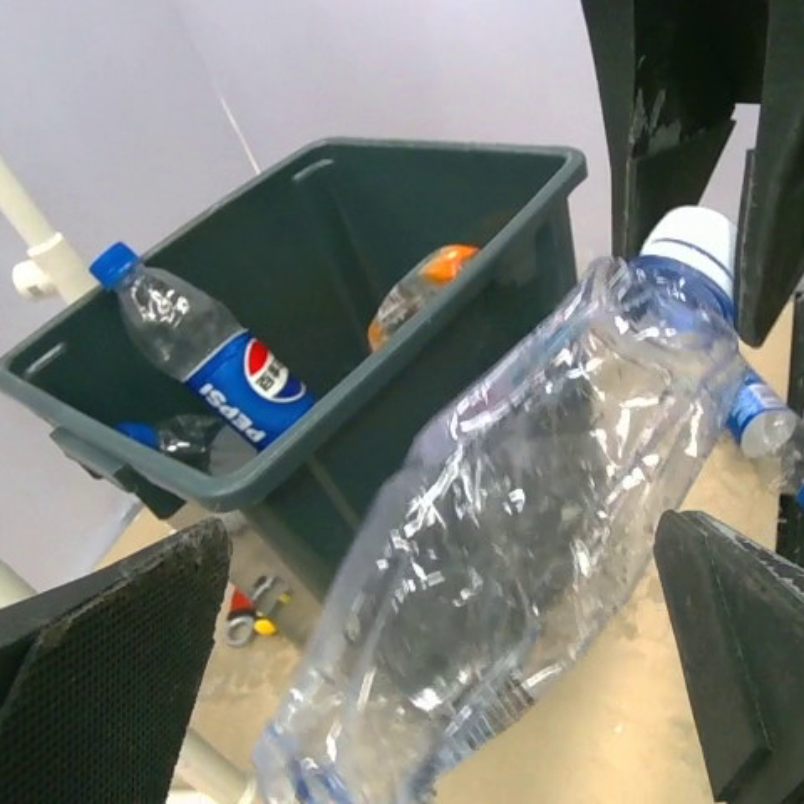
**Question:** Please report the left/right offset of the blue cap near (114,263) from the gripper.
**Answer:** left 0.241 metres

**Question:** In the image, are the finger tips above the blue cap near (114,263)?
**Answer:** no

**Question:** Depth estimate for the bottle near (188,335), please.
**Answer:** 0.486 metres

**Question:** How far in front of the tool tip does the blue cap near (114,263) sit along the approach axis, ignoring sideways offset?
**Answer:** 0.305 metres

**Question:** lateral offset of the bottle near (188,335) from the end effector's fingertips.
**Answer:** left 0.197 metres

